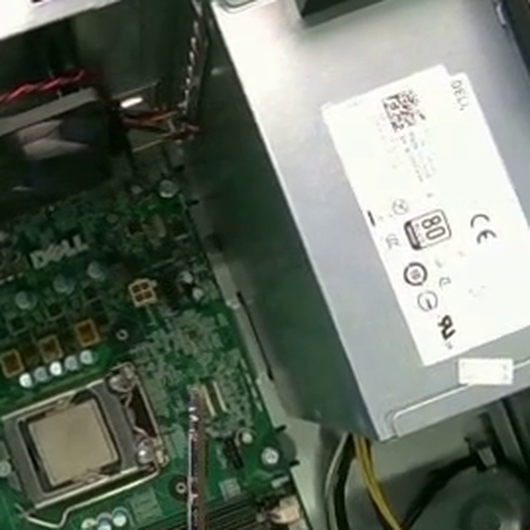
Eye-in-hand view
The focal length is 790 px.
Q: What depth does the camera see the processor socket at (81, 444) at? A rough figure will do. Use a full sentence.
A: From where the picture was taken, the processor socket at (81, 444) is about 0.35 metres away.
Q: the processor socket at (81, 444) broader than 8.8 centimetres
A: no
